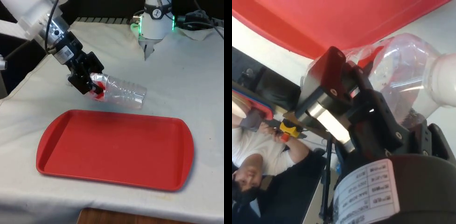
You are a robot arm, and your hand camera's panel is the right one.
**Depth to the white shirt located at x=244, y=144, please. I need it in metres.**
1.828

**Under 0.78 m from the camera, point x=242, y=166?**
no

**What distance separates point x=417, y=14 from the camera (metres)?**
0.304

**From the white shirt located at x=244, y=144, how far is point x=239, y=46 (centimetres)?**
133.3

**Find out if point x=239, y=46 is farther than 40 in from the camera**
no

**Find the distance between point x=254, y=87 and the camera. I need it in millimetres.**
1852

